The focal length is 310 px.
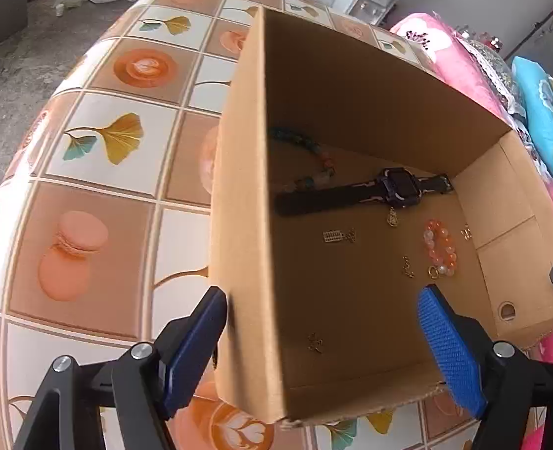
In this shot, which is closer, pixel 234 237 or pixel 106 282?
pixel 234 237

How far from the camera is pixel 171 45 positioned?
277 millimetres

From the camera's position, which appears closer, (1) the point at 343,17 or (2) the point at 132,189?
(2) the point at 132,189

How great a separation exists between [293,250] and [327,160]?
0.320ft

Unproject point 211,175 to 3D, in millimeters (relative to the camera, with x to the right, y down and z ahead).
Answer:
(-50, -36, 225)

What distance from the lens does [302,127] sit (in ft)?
0.854

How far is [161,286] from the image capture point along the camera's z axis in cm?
17.7

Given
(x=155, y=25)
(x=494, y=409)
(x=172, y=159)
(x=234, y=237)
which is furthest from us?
(x=155, y=25)

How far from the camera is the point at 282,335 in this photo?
18.7 centimetres

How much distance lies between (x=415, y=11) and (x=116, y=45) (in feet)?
6.999

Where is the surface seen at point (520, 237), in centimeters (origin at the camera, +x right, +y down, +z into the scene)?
(24.9, 1.6, 23.9)

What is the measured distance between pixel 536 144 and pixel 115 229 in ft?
2.902

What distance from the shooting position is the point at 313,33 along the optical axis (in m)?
0.179

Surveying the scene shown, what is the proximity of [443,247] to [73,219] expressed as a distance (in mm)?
326

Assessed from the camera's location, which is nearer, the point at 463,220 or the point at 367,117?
the point at 367,117

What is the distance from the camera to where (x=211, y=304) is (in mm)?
106

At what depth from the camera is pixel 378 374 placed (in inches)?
7.61

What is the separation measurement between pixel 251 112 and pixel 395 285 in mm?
184

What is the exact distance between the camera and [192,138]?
235mm

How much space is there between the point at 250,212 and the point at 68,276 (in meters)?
0.136

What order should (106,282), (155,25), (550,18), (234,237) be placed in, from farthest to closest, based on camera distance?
(550,18), (155,25), (106,282), (234,237)

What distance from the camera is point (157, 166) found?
21.1 cm

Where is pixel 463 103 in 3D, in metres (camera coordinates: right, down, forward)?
(0.173, -0.115, 0.230)
